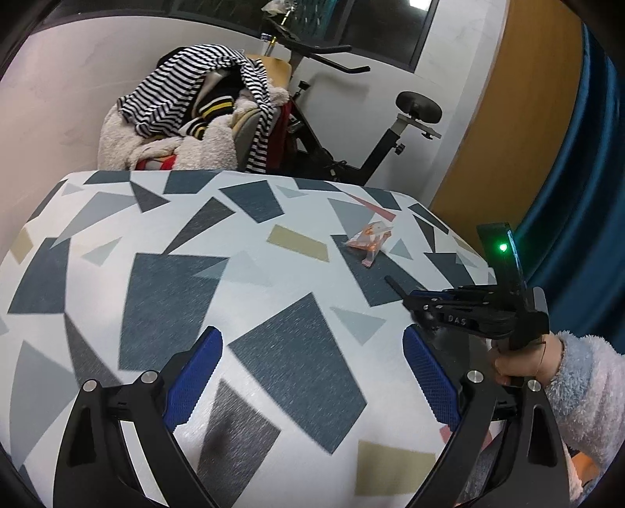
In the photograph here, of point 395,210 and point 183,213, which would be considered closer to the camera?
point 183,213

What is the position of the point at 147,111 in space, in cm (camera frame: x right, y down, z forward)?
(-50.8, -46.2, 51.1)

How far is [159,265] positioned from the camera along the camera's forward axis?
0.23 m

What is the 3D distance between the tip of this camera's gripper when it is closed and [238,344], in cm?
9.8

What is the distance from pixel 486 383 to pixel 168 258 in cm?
29.5

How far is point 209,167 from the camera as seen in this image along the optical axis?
52.6 centimetres

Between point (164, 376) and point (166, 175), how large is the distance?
17.27 inches

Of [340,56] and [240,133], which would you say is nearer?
[240,133]

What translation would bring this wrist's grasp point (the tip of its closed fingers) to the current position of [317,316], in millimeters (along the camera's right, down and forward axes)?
(7, 23, 113)

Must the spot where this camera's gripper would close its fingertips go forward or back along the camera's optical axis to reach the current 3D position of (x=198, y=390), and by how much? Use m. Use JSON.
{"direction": "back", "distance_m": 0.048}

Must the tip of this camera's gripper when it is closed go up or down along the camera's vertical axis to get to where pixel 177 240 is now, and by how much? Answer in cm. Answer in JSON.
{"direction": "up", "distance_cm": 6.0}

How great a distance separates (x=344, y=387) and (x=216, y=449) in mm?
119

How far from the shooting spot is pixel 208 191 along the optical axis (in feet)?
1.23

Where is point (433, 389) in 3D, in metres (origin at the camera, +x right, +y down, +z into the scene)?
(0.049, 0.052, 0.077)

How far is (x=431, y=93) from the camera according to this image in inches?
34.29

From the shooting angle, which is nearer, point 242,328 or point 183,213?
point 242,328

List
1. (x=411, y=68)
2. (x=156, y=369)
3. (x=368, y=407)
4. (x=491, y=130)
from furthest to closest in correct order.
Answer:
(x=411, y=68) → (x=491, y=130) → (x=368, y=407) → (x=156, y=369)

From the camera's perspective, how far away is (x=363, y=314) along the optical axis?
262 millimetres

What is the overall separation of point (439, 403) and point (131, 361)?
214 millimetres

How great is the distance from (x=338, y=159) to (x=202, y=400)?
4.285 ft

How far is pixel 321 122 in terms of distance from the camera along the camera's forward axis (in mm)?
1186

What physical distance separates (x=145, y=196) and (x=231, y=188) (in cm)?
15.6

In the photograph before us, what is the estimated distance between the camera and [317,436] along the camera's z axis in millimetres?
149

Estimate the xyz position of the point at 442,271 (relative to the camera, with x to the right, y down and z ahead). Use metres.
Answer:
(0.234, 0.020, 0.381)

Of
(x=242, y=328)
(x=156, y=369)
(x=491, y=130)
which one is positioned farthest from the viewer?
(x=491, y=130)

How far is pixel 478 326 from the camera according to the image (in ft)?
0.57

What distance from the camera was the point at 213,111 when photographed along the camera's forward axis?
0.54 metres
